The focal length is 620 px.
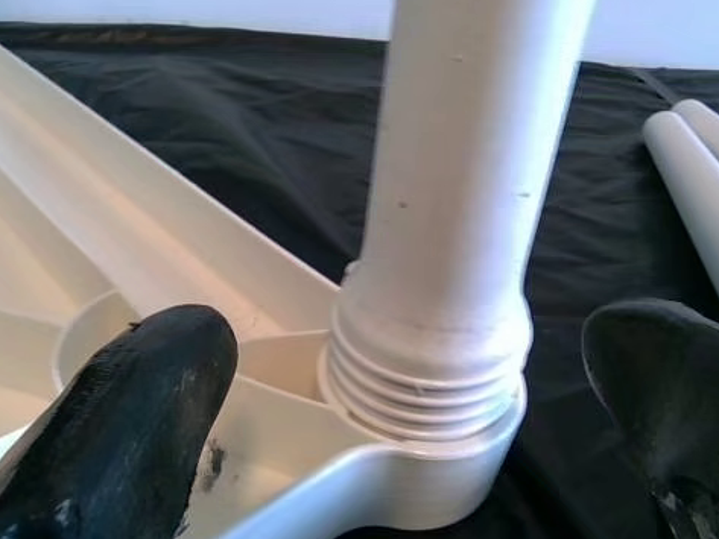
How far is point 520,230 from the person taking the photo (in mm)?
135

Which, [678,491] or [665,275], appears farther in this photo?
[665,275]

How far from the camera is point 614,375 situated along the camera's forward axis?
9.3 cm

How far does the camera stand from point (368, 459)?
14.9 centimetres

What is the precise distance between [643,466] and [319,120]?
368mm

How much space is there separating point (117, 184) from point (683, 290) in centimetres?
26.3

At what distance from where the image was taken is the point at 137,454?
0.07 metres

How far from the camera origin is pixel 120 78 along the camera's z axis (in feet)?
1.47

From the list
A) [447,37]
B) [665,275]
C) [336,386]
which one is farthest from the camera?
[665,275]

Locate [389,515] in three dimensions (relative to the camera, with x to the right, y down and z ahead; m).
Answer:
(0.008, 0.066, 0.164)

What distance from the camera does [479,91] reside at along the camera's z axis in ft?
0.38

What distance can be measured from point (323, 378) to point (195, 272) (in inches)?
3.56

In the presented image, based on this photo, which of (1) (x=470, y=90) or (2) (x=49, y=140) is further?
(2) (x=49, y=140)

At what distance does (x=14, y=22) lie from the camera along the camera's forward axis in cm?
55.1

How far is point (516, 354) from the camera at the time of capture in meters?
0.15

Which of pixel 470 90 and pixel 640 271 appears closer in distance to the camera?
pixel 470 90

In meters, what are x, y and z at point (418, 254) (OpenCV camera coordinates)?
(0.013, -0.003, 0.135)

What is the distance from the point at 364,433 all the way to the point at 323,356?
24 mm

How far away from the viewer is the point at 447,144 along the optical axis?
0.398 ft

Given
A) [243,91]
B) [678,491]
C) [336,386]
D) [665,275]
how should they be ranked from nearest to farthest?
[678,491] < [336,386] < [665,275] < [243,91]

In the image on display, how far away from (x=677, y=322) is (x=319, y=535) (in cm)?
10.7

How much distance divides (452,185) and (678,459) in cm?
6.7

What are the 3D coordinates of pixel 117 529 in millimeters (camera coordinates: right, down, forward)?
(-25, 26, 62)
